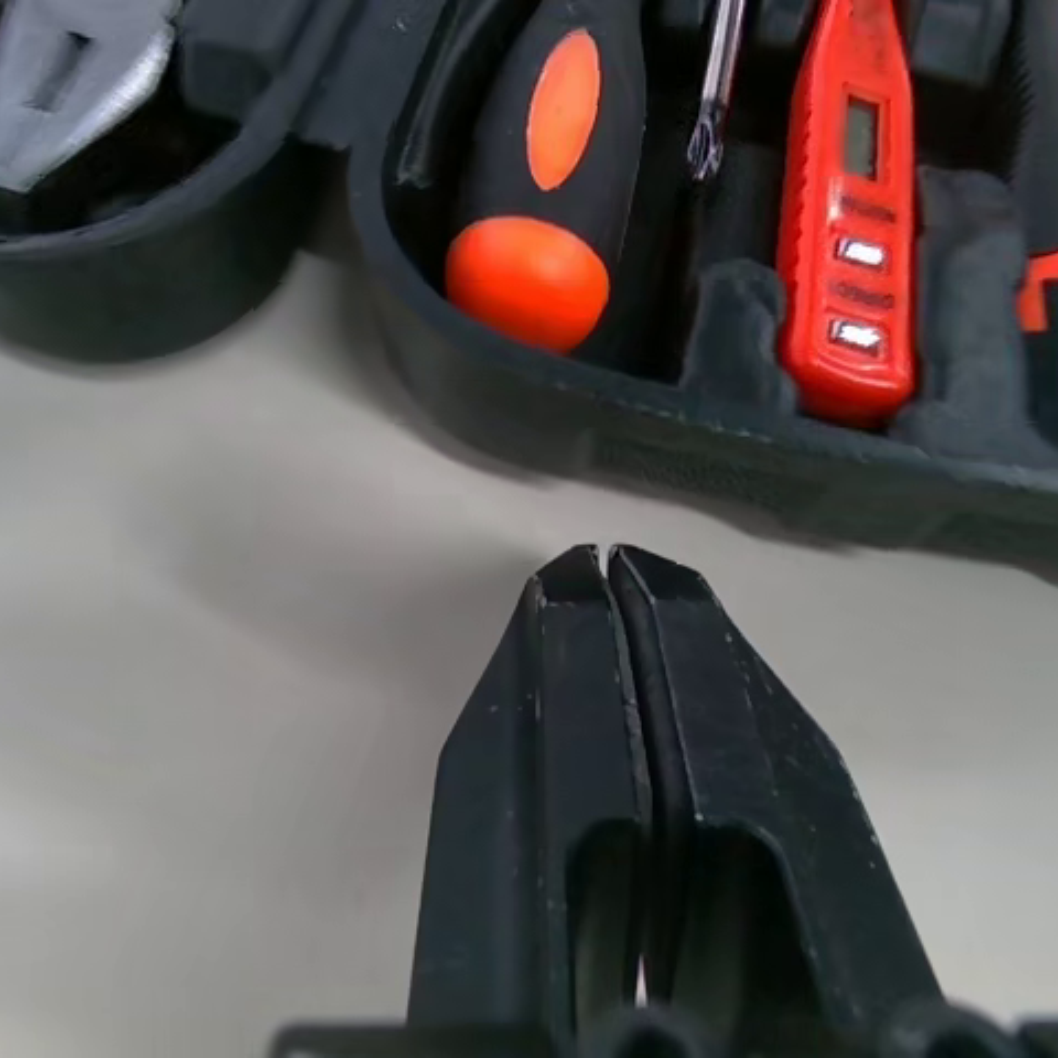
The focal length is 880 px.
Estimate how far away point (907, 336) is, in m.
0.111
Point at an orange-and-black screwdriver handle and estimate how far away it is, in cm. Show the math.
Location: (552, 166)
Edges: (473, 149), (632, 184)
Size in the image = sqrt((632 - 473)^2 + (184 - 149)^2) = 163 px
Real size ≈ 2.2 cm
Distance = focal length * real size / size in the image = 880 * 2.2 / 163 = 11.9 cm
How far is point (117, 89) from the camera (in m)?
0.109
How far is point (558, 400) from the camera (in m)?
0.099
